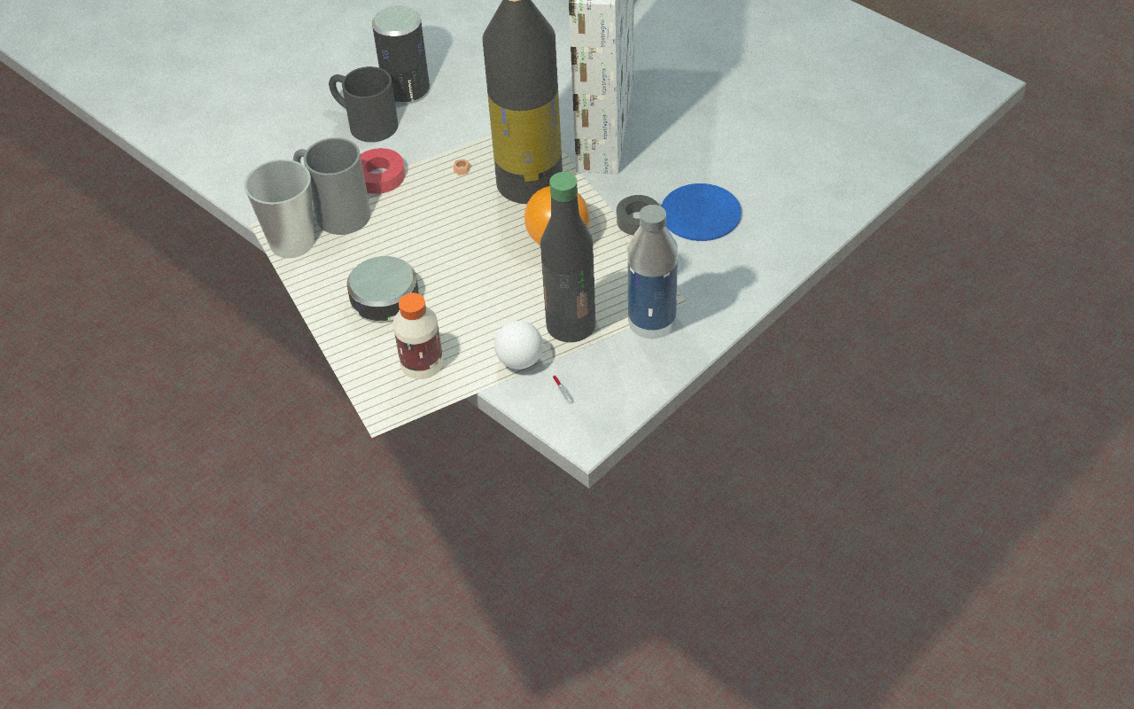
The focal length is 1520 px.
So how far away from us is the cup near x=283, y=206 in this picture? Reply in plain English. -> 1.84 m or so.
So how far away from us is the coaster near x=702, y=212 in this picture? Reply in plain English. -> 1.95 m or so.
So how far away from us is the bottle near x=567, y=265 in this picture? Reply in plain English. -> 1.72 m or so.
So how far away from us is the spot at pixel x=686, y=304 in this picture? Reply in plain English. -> 1.85 m or so.
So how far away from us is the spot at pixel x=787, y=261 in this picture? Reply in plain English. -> 1.89 m or so.
